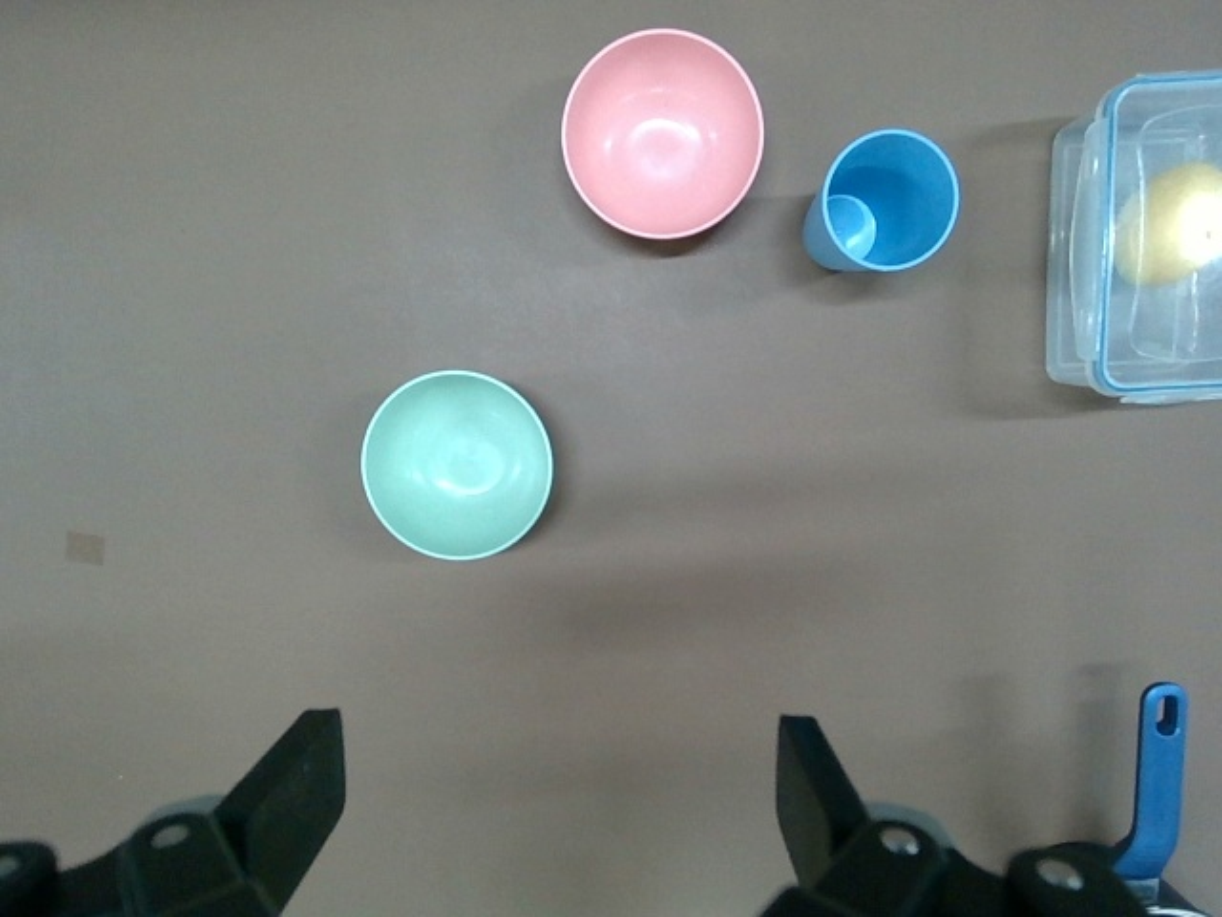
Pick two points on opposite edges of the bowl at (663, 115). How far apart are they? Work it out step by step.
Real size ≈ 13.6 cm
Edges: (562, 133), (762, 133)
Size in the image = 762 − 562 = 200 px
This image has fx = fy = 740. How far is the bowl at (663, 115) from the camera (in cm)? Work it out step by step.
Distance from the camera = focal length × real size / size in the image = 740 × 13.6 / 200 = 50.3 cm
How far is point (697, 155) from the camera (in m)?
0.530
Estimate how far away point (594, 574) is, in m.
0.585
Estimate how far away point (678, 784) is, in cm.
60.5
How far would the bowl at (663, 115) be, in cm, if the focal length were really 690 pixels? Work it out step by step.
Distance from the camera = focal length × real size / size in the image = 690 × 13.6 / 200 = 46.9 cm
